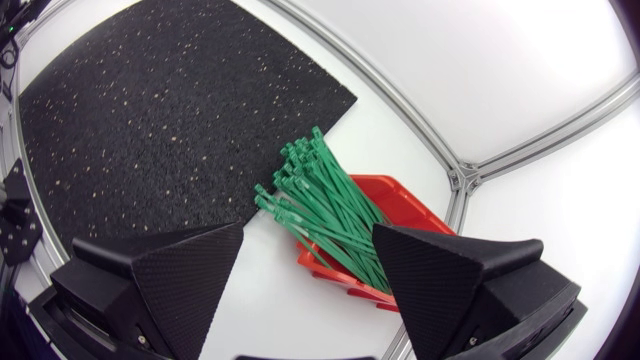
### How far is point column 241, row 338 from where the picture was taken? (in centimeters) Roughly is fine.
25 cm

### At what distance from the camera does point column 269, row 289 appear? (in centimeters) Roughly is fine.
29 cm

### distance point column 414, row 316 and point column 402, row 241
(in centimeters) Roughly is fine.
3 cm

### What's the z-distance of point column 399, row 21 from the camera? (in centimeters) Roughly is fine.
40 cm

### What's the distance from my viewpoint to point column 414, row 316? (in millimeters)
64 mm

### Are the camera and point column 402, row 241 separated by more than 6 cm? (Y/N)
Y

